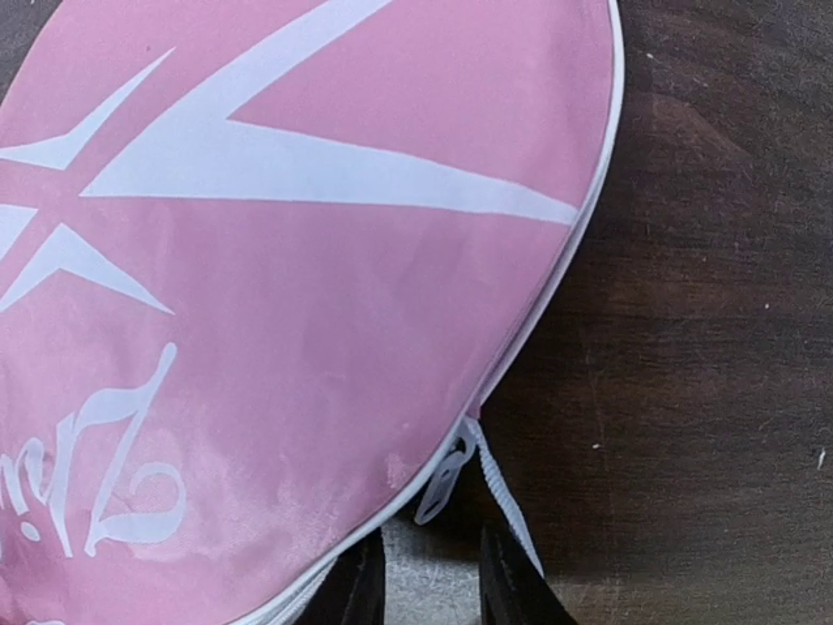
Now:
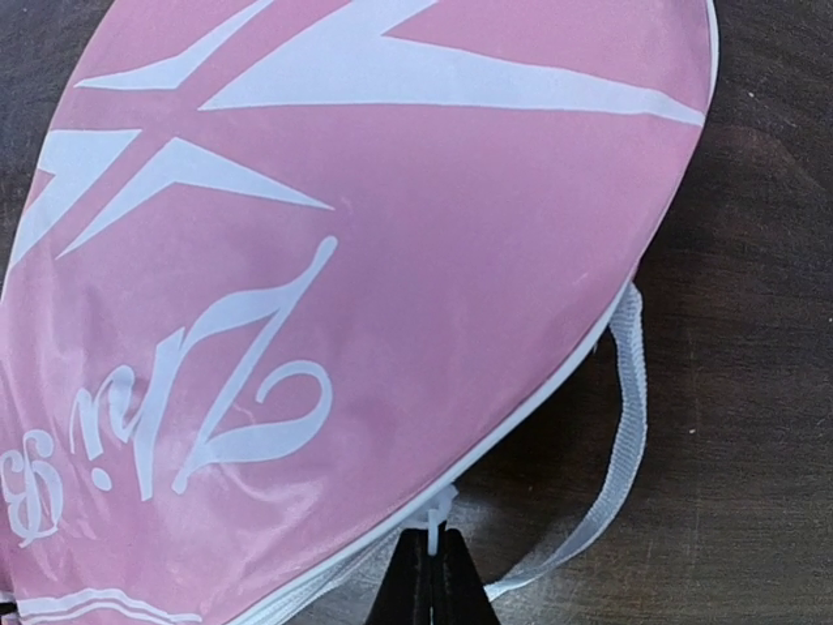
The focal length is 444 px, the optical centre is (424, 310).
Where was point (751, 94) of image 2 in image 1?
[649, 55]
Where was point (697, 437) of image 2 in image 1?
[604, 453]
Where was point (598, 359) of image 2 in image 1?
moved
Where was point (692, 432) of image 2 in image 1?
[596, 447]
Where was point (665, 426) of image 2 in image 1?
[560, 441]
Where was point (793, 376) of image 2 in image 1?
[722, 375]
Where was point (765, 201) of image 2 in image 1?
[672, 173]
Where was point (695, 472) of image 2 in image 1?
[605, 493]
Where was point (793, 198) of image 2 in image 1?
[708, 168]
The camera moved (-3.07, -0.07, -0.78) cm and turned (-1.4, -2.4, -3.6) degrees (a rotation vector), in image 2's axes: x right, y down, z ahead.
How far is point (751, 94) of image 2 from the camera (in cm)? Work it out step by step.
Same point in image 1: (649, 55)
Lens distortion: too large to triangulate
Estimated depth ≈ 9.6 cm
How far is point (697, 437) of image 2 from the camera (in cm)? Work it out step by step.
Same point in image 1: (604, 453)
Lens distortion: too large to triangulate
Estimated depth ≈ 10.2 cm
